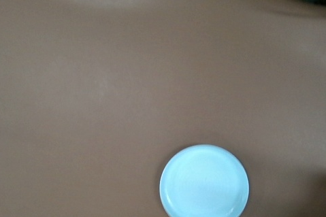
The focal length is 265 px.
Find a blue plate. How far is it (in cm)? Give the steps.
Pixel: (204, 188)
Endpoints: (161, 199), (247, 177)
Size in the image = sqrt((247 - 161)^2 + (199 - 177)^2) = 89 px
True size: about 18.7 cm
Distance = focal length * true size / size in the image = 265 * 18.7 / 89 = 55.7 cm
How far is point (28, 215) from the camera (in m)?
0.626
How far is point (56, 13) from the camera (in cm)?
58.1
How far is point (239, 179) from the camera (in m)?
0.556
